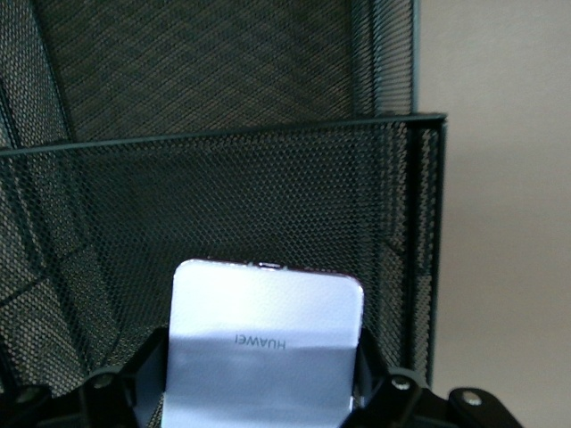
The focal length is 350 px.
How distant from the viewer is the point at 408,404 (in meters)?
0.10

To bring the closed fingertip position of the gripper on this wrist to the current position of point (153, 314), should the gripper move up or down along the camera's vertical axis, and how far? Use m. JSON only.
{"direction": "down", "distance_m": 0.036}

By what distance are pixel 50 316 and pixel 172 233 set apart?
10.9cm

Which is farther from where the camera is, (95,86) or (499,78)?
(499,78)

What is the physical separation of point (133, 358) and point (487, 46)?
33.9 centimetres

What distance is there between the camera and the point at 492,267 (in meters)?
0.35

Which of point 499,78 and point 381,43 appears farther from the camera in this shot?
point 499,78

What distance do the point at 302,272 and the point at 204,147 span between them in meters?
0.19

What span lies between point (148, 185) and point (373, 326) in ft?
0.74

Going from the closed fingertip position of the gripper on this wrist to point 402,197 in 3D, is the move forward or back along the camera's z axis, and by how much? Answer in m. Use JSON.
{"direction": "forward", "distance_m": 0.034}

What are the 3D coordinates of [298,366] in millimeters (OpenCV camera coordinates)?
(4, 58, 133)

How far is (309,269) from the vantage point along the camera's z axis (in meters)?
0.14

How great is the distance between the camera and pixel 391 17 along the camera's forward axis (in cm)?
19.1

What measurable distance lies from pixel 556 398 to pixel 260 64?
503 mm

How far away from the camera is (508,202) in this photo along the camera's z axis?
1.087 ft

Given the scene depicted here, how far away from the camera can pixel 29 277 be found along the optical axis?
0.22 meters

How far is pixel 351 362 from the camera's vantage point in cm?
13.2

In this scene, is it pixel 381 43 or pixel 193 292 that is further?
pixel 381 43

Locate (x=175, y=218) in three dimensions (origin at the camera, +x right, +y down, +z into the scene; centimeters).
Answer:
(-10.0, 0.2, 30.6)

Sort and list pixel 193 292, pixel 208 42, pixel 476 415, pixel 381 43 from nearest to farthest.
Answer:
pixel 476 415
pixel 193 292
pixel 381 43
pixel 208 42

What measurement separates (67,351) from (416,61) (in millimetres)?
299

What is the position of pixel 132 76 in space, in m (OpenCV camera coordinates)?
(-0.124, -0.111, 0.273)

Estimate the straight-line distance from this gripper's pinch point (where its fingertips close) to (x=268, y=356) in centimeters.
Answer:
3.1

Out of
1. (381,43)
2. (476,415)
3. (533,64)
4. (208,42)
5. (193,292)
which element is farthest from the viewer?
(533,64)

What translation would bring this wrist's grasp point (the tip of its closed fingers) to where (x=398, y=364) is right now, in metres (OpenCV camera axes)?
(0.086, 0.041, 0.069)

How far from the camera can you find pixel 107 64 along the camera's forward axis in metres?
0.27

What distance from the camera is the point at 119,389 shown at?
0.351ft
